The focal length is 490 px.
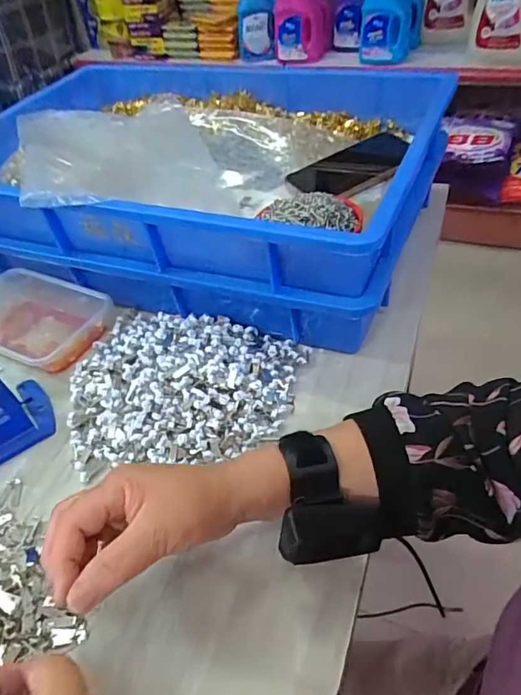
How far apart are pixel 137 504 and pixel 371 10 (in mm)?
1433

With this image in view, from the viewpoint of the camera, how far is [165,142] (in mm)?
608

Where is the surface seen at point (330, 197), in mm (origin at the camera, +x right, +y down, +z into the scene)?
(67, -139, 474)

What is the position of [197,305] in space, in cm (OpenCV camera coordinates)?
(-6.7, -4.3, 54.1)

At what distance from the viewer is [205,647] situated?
31.1 cm

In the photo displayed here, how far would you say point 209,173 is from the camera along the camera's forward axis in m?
0.580

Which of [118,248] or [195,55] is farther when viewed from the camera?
[195,55]

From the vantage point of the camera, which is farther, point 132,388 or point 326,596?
point 132,388

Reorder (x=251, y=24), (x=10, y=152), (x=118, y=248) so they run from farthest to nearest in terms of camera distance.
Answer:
(x=251, y=24) → (x=10, y=152) → (x=118, y=248)

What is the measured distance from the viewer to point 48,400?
498mm

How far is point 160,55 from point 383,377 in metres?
1.849

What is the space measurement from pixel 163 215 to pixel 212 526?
0.277 m

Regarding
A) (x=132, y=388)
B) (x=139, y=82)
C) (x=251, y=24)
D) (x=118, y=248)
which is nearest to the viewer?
(x=132, y=388)

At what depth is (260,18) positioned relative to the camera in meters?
1.548

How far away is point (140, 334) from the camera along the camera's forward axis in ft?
1.742

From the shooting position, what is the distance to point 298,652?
30.2 centimetres

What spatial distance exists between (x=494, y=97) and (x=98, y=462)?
5.492 feet

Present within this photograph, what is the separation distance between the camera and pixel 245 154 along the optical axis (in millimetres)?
643

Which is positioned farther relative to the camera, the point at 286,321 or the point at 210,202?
the point at 210,202

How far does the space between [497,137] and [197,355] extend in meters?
1.377

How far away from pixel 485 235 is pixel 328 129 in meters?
1.137

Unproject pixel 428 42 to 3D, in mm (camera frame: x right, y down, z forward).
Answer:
(473, -840, 1431)

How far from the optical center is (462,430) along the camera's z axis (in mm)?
328
